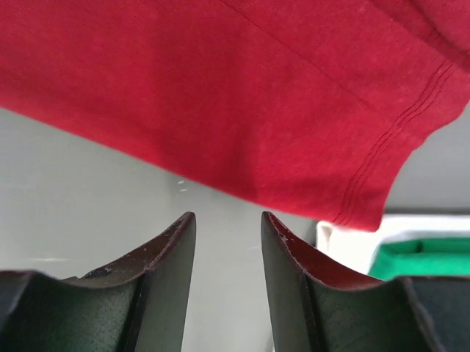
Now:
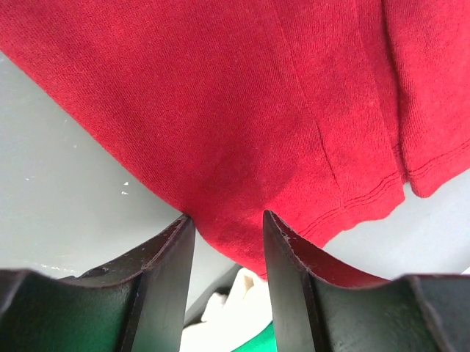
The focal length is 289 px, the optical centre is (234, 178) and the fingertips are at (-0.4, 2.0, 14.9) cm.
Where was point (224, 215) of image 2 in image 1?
[271, 179]
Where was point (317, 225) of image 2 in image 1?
[376, 155]
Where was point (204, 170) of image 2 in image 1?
[228, 149]
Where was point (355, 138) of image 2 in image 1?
[367, 52]
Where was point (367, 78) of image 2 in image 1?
out of view
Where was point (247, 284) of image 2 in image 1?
[328, 233]
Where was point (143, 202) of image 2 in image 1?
[201, 192]
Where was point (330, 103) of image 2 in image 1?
[313, 35]
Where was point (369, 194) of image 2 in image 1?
[420, 100]
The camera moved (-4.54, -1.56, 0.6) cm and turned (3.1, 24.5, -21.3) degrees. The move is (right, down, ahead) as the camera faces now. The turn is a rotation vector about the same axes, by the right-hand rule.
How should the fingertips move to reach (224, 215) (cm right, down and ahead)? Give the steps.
In image 1: (271, 179)
Lens distortion: small
Without the rotation = (271, 179) rotated by (-3.1, -24.5, 21.3) degrees = (141, 185)
Parallax in x = 141 - 224 = -83 px
Pixels from centre = 141 - 234 = -93 px
Depth = (focal length * move right - pixels from centre * move ahead) / parallax = (289 * (-4.54) - (-93) * 0.6) / (-83) = (-1312.06 - (-55.8)) / (-83) = -1256.26 / (-83) = 15.1 cm
Right of the camera = (x - centre x) * depth / focal length = (224 - 234) * 15.1 / 289 = -0.5 cm
Down from the camera = (y - centre y) * depth / focal length = (215 - 178) * 15.1 / 289 = 1.9 cm
From the fingertips = (right, down, depth) - fingertips = (-0.5, 1.9, 15.1) - (-0.4, 2.0, 14.9) = (-0.1, -0.1, 0.2) cm
Would closing now pinch that exact spot? yes
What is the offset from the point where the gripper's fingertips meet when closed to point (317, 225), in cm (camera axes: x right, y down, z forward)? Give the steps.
In image 1: (376, 155)
Lens distortion: small
Without the rotation = (376, 155) rotated by (-3.1, -24.5, 21.3) degrees = (241, 198)
Parallax in x = 241 - 317 = -76 px
Pixels from centre = 241 - 234 = 7 px
Depth = (focal length * move right - pixels from centre * move ahead) / parallax = (289 * (-4.54) - 7 * 0.6) / (-76) = (-1312.06 - 4.2) / (-76) = -1316.26 / (-76) = 17.3 cm
Right of the camera = (x - centre x) * depth / focal length = (317 - 234) * 17.3 / 289 = 5.0 cm
Down from the camera = (y - centre y) * depth / focal length = (225 - 178) * 17.3 / 289 = 2.8 cm
From the fingertips = (right, down, depth) - fingertips = (5.0, 2.8, 17.3) - (-0.4, 2.0, 14.9) = (5.4, 0.8, 2.4) cm
Would closing now pinch that exact spot? no
